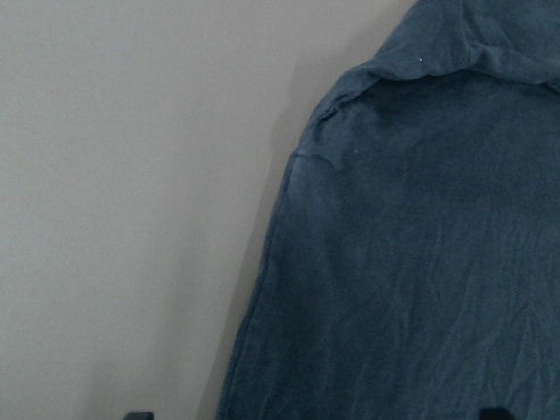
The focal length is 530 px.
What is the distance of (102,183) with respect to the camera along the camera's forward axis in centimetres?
29.7

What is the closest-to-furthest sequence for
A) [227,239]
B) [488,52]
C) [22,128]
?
[22,128] < [227,239] < [488,52]

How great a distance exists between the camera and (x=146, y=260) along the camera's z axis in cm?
29.9

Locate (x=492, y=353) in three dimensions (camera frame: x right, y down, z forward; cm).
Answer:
(15.5, 10.5, 38.9)

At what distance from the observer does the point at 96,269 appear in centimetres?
28.6

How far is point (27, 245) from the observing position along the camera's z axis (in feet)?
0.901

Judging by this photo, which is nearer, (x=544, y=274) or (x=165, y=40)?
(x=165, y=40)

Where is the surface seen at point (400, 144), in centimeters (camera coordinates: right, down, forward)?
(8.6, -4.7, 38.5)

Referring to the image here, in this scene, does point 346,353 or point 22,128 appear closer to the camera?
point 22,128

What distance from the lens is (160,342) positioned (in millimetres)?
294

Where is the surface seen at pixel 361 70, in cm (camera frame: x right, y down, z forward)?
(5.5, -9.4, 36.5)

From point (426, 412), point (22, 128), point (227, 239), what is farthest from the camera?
point (426, 412)

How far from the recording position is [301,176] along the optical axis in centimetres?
34.5

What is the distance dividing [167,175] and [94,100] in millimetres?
58

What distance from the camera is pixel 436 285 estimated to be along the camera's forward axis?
37.8 centimetres

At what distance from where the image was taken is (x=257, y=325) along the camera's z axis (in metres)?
0.314

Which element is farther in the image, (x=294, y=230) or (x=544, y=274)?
(x=544, y=274)

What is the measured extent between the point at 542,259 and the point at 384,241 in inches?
5.96

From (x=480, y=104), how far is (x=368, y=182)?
0.129 m

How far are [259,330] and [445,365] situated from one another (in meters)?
0.143

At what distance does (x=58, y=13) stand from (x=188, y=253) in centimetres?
15.5

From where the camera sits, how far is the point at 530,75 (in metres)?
0.444

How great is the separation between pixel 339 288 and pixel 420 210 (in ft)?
0.290
